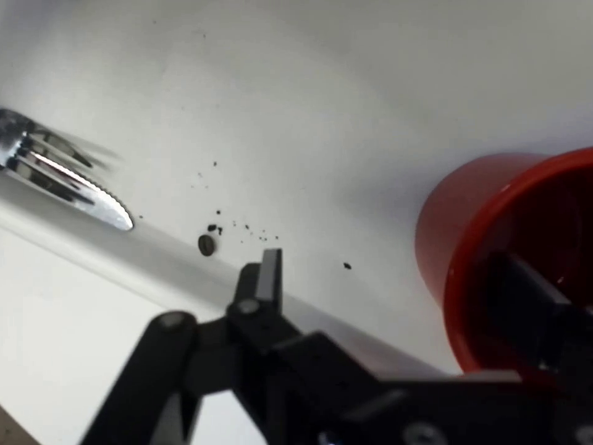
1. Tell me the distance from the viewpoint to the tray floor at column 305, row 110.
8.2 in
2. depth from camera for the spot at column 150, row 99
8.4 in
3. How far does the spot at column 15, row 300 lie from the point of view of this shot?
9.7 in
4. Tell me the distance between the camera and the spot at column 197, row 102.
8.3 in
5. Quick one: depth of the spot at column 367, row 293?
8.9 in
